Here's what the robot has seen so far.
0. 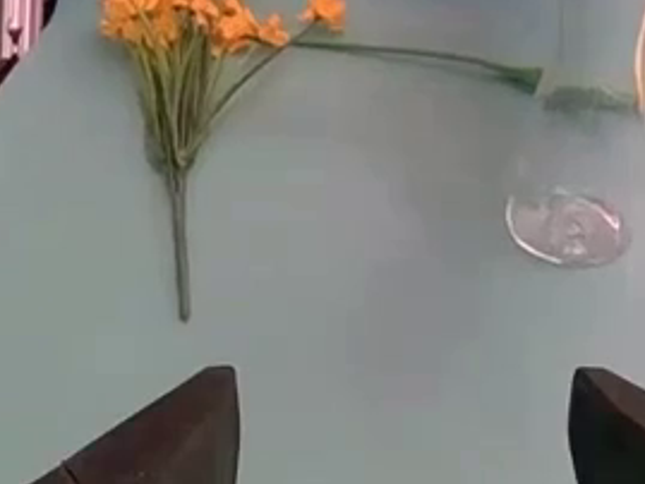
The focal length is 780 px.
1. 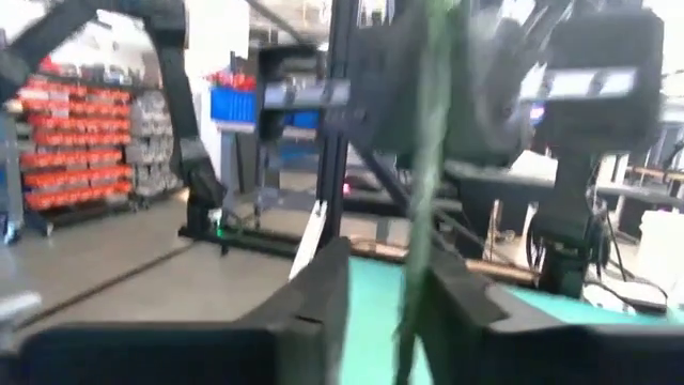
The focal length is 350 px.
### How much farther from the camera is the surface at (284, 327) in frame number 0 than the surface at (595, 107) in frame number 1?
0.186 meters.

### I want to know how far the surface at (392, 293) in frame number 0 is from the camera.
0.346 meters.

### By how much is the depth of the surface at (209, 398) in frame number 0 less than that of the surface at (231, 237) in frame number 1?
0.539 meters.

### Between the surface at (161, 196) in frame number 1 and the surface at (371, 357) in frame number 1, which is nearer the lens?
The surface at (371, 357) in frame number 1.

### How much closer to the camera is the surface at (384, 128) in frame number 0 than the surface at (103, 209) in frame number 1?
2.930 meters.

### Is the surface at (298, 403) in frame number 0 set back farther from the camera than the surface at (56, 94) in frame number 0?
No.

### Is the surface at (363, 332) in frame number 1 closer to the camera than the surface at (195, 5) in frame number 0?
Yes.

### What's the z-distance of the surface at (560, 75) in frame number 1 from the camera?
0.146 meters.

